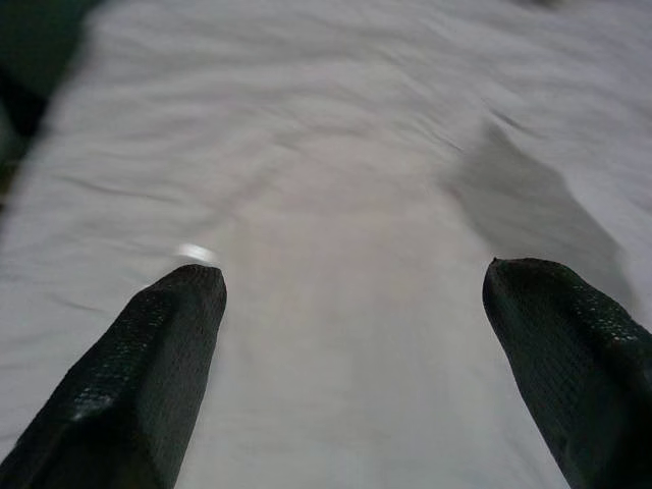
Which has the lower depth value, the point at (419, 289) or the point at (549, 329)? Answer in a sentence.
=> The nearer one is the point at (549, 329).
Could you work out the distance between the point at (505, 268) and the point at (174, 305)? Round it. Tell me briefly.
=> roughly 7 centimetres
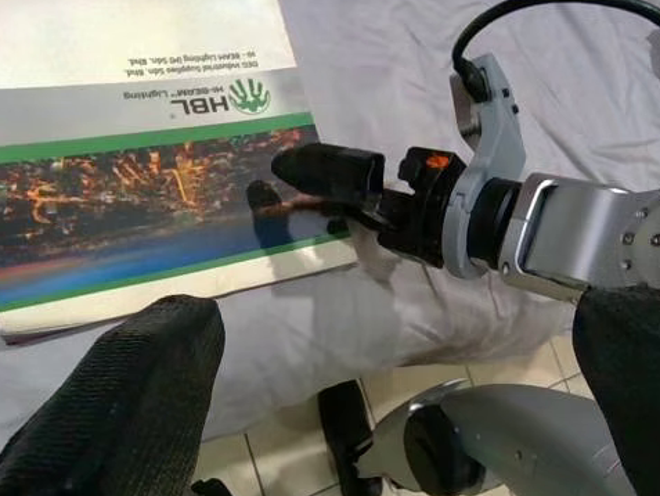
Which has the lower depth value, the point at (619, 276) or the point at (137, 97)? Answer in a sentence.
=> The nearer one is the point at (619, 276).
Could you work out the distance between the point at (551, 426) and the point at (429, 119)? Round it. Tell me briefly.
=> roughly 23 centimetres
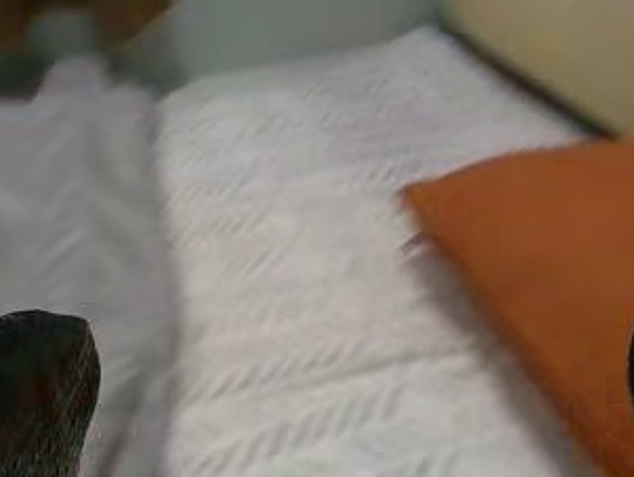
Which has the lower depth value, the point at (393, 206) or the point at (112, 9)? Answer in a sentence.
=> The nearer one is the point at (393, 206).
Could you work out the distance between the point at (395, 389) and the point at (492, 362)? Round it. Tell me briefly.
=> roughly 7 centimetres
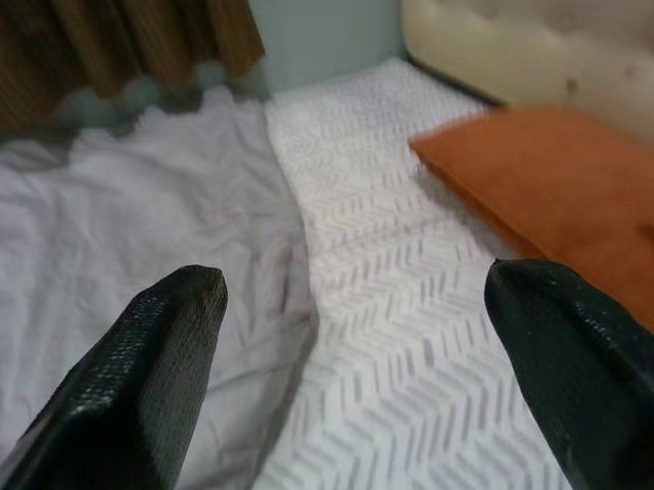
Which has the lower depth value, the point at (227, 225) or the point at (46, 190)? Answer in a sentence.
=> The nearer one is the point at (227, 225).
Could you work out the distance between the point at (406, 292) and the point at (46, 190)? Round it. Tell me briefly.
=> roughly 67 centimetres
